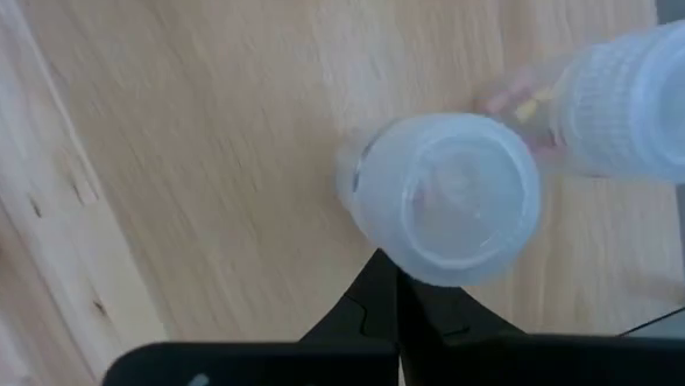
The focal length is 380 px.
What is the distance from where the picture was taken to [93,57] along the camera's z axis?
23.8cm

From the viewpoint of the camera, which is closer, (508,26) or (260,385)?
(260,385)

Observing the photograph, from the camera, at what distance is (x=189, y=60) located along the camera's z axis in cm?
24.6

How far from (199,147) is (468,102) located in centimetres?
19.4

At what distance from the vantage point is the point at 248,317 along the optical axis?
27.9cm

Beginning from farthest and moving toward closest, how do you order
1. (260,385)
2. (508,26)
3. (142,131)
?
(508,26), (142,131), (260,385)

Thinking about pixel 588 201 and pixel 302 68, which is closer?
pixel 302 68

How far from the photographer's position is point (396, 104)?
0.270 metres

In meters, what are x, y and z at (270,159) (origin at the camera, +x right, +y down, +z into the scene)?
(-0.049, -0.023, 0.263)

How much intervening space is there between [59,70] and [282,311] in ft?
0.700

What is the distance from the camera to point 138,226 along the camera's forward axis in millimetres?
257

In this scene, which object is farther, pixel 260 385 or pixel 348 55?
pixel 348 55

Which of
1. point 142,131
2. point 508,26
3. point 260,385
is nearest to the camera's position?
point 260,385

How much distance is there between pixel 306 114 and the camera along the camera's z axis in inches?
10.33

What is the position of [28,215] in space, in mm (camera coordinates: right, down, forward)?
(-202, 14, 246)

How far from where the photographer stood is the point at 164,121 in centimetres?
25.0

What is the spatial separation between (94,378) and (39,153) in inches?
6.30

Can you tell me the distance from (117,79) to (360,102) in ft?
0.514

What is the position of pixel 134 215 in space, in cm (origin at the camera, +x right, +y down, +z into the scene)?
(-13.9, 1.5, 25.6)

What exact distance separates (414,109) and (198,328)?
0.223 meters

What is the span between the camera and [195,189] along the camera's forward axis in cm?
25.9

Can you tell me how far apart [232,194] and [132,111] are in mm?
81

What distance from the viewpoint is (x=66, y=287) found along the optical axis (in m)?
0.257
